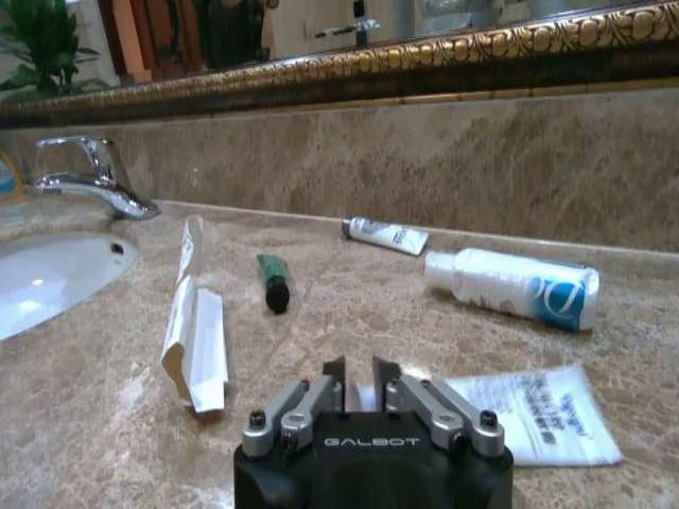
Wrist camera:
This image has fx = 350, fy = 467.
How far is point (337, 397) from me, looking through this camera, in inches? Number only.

6.3

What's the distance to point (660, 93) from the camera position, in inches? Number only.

12.6

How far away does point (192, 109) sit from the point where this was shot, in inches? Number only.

23.6

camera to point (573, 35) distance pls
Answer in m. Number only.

0.331

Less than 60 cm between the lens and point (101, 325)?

Yes.

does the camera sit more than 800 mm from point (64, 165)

No.

